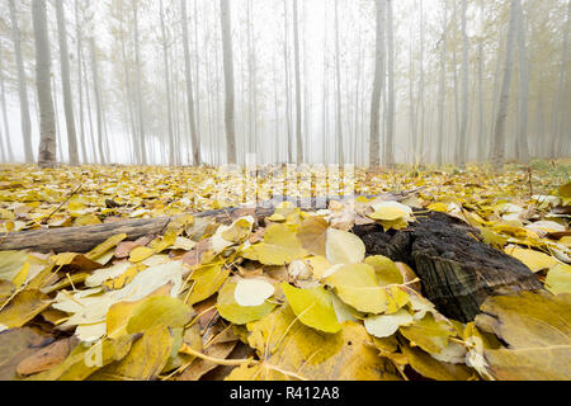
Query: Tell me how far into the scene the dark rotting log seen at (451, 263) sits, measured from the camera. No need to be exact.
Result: ~14 inches
